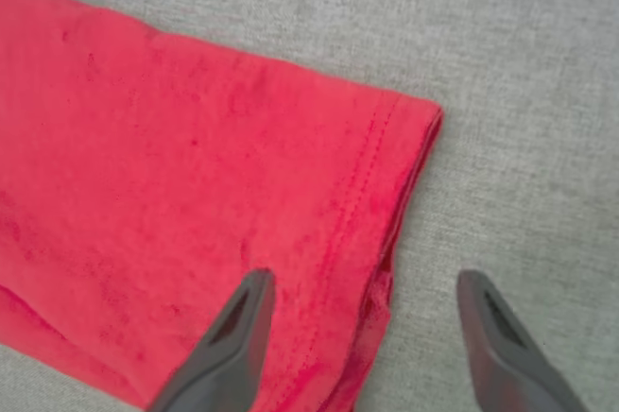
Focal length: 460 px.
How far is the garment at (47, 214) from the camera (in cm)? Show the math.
Actual size ≈ 13.0 cm
Endpoints: (7, 344), (111, 12)
Size in pixels = √((111 - 7)² + (344 - 12)²) = 348 px
Depth = focal length · actual size / size in pixels = 460 · 13.0 / 348 = 17.2 cm
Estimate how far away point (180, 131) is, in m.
0.153
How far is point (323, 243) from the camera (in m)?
0.146
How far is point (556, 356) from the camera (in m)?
0.143
